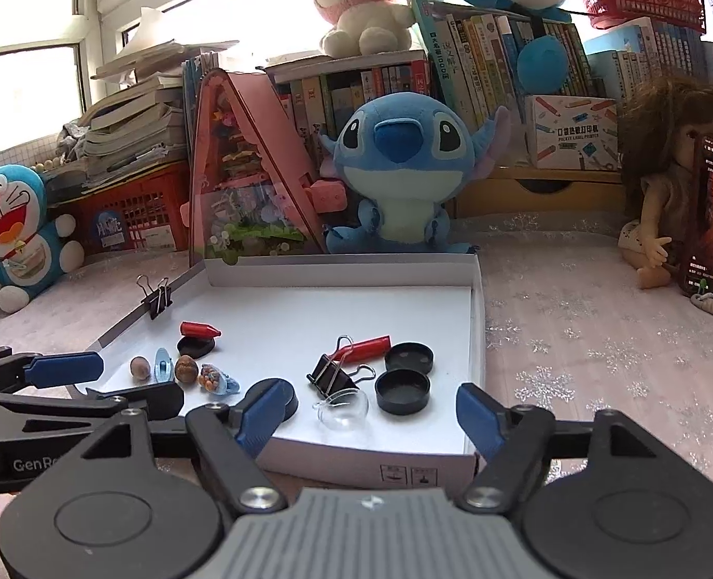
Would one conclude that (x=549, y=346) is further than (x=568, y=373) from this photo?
Yes

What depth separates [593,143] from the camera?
15.67 inches

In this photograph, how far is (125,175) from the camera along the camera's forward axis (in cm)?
49.2

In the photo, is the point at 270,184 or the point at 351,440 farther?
the point at 270,184

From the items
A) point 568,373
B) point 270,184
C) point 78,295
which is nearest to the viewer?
point 568,373

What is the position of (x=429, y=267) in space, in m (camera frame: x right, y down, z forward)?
(0.067, -0.021, 0.353)

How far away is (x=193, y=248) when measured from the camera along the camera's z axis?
17.78 inches

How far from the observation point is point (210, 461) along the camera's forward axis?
67 mm

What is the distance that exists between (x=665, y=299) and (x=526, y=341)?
0.549 ft

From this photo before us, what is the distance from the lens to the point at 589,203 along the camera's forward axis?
1.373 feet

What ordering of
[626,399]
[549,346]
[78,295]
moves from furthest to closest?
[78,295] → [549,346] → [626,399]

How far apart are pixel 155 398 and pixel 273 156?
0.971 feet

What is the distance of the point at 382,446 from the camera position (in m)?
0.20

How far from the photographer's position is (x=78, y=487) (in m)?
0.05

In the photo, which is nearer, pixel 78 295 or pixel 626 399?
pixel 626 399

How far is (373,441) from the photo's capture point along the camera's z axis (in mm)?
205

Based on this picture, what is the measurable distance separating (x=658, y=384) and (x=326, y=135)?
478 millimetres

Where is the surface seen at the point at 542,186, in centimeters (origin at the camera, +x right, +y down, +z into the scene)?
(23.2, -13.1, 43.4)

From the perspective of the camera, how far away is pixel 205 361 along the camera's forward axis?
0.29 meters

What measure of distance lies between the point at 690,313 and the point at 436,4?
48.4cm

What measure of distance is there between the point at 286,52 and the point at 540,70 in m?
0.44

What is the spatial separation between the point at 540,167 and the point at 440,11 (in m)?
0.26

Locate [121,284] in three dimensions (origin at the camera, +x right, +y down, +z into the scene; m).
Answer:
(-0.333, -0.007, 0.474)
